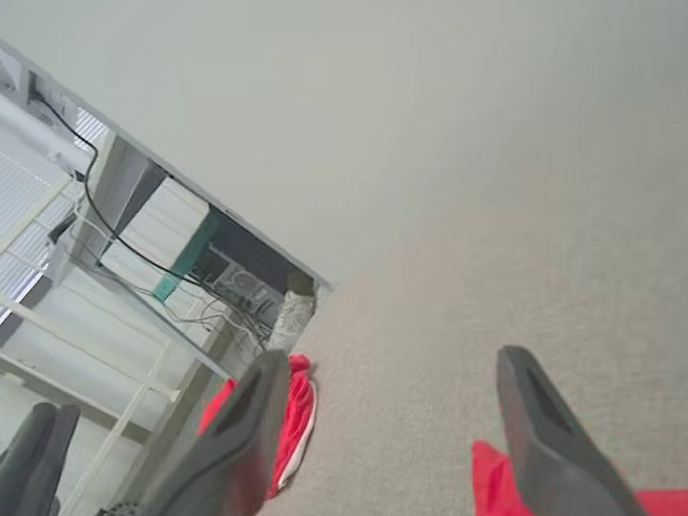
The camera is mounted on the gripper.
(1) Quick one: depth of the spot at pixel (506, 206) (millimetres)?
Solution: 410 mm
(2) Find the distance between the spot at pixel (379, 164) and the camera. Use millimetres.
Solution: 850 mm
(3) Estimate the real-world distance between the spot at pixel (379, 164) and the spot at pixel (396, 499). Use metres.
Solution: 0.641 m
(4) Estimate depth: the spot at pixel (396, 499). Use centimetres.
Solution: 27.5 cm
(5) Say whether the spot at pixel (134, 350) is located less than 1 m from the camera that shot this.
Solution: No
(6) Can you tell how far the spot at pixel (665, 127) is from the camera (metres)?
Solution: 0.304 m
